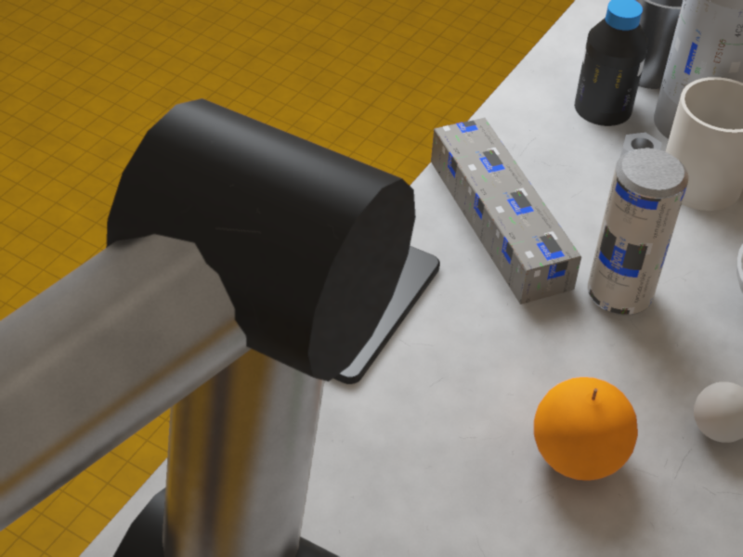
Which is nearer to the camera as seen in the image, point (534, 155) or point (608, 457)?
point (608, 457)

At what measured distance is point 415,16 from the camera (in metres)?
2.87

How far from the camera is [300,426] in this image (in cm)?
55.7

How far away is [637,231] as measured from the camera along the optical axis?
922 millimetres

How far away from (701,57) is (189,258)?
2.306 ft

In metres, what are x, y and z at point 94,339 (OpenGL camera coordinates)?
(-0.105, -0.023, -0.476)

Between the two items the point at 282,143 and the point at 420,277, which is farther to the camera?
the point at 420,277

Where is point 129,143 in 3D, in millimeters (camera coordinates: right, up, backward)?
(-487, 272, -2532)

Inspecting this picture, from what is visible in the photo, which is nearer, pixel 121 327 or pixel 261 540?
pixel 121 327

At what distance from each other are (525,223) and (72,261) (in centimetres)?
146.1

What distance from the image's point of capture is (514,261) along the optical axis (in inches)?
38.81

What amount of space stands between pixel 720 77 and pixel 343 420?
1.481ft

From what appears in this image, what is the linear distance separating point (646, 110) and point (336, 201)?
753 millimetres

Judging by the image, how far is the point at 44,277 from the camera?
89.48 inches

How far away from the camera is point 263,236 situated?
47.7 cm

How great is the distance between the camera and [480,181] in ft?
3.40

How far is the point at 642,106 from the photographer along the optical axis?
3.854 ft

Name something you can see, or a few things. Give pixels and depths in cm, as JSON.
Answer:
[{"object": "can", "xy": [636, 230], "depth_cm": 92.2}, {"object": "ball", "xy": [721, 411], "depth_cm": 88.3}]
